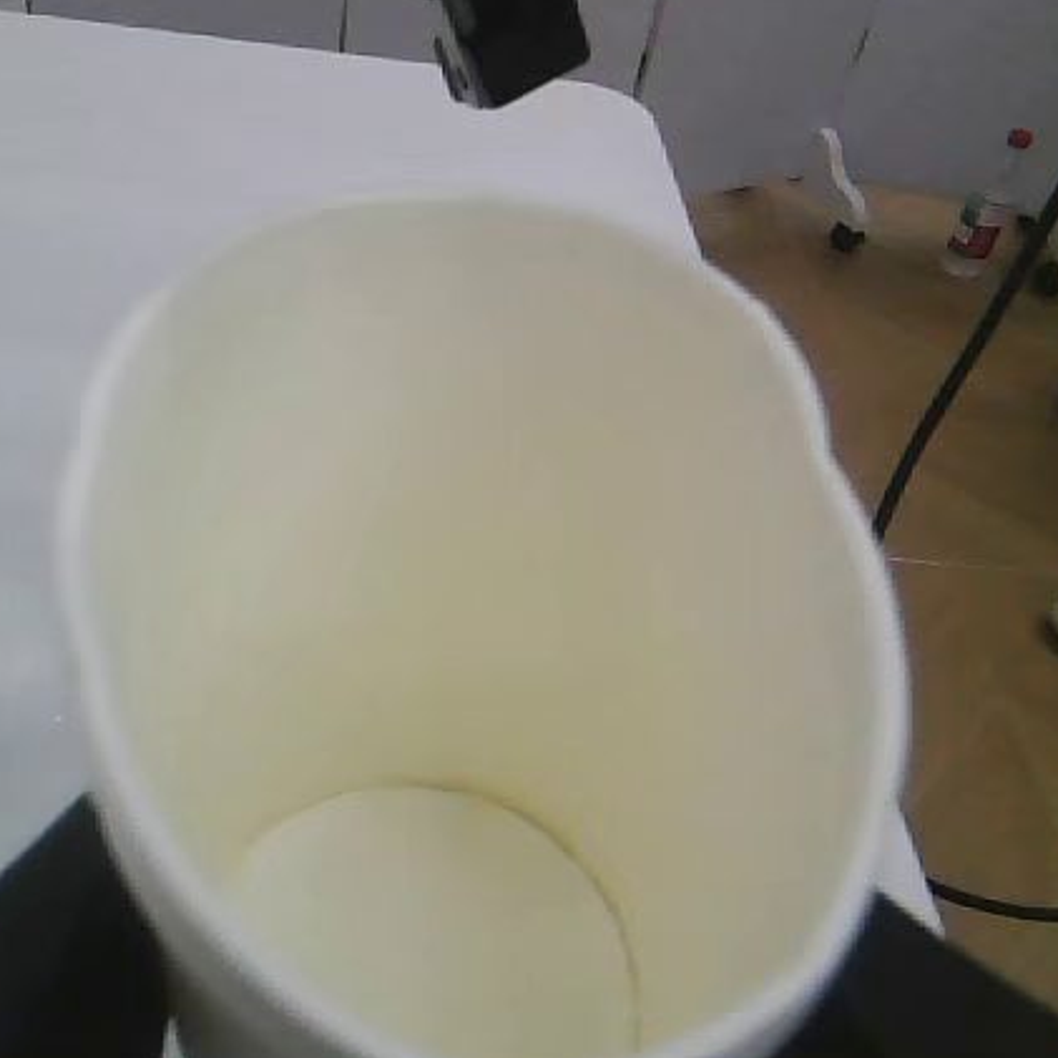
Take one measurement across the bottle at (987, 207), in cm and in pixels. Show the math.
True size ≈ 24.0 cm
Edge pixels: (954, 275), (1026, 131)
Apparent size = √((1026 - 954)² + (275 - 131)²) = 161 px
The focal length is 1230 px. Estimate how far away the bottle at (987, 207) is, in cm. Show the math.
Distance = focal length × true size / apparent size = 1230 × 24.0 / 161 = 183.4 cm
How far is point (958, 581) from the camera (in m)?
1.346
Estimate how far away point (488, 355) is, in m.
0.107
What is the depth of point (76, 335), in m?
0.340
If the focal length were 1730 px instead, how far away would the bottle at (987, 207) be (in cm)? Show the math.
Distance = focal length × true size / apparent size = 1730 × 24.0 / 161 = 257.9 cm
